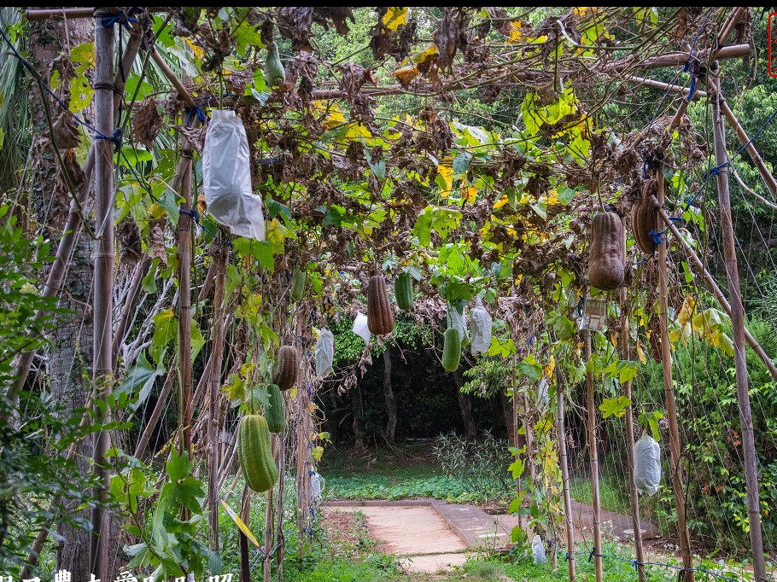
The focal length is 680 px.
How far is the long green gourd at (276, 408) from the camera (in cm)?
313.7
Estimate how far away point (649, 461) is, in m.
3.33
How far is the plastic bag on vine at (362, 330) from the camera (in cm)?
482.0
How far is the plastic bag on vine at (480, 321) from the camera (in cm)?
447.3
